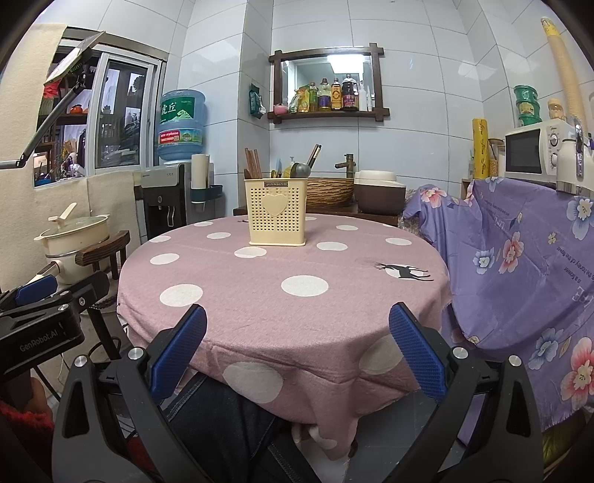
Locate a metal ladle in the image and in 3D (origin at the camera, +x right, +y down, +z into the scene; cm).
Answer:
[302, 170], at (1.0, -16.2, 51.8)

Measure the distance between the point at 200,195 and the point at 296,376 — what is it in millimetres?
974

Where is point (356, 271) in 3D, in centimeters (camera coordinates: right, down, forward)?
(10.3, 5.6, 39.0)

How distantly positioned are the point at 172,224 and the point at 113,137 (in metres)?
0.667

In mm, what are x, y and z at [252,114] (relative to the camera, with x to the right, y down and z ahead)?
(-261, -723, 1158)

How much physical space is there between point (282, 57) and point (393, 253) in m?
1.524

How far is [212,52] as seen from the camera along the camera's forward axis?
982 mm

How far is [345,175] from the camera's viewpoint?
1.376 metres

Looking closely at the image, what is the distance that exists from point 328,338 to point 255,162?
1.550ft

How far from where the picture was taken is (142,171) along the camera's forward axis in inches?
38.89

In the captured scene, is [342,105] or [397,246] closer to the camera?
[397,246]

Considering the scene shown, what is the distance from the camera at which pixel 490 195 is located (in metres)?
0.782

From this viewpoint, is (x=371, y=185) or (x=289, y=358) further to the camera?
(x=371, y=185)

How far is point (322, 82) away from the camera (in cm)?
118.5

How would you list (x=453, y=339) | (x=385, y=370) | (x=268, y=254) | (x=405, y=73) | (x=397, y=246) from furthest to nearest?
(x=405, y=73) → (x=453, y=339) → (x=397, y=246) → (x=268, y=254) → (x=385, y=370)

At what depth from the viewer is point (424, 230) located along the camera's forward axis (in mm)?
835

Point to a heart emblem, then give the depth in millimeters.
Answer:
(277, 212), 513 millimeters

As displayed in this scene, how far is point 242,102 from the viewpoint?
1077 mm

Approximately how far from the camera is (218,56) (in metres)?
0.983
